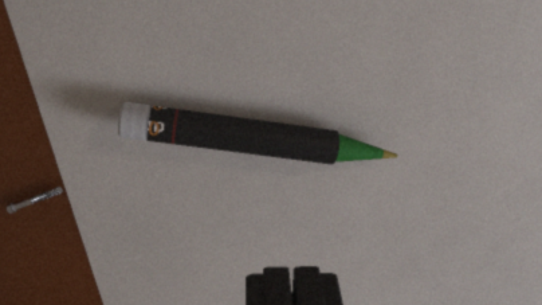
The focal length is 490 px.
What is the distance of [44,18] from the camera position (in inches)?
6.54

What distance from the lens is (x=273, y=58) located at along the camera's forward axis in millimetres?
182

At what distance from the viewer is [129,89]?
18.5 centimetres

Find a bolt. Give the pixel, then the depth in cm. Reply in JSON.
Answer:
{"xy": [32, 200], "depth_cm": 21.1}

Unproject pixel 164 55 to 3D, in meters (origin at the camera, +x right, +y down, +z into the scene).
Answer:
(-0.040, -0.036, 0.178)

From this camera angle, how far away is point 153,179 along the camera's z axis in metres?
0.212

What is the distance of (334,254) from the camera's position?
0.247m

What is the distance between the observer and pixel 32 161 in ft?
0.666

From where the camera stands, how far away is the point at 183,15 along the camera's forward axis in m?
0.169

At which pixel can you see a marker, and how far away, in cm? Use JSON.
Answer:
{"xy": [242, 135], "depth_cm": 18.6}

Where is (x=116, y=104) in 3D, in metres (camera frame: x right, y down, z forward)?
(-0.062, -0.019, 0.189)

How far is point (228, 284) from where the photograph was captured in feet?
0.839
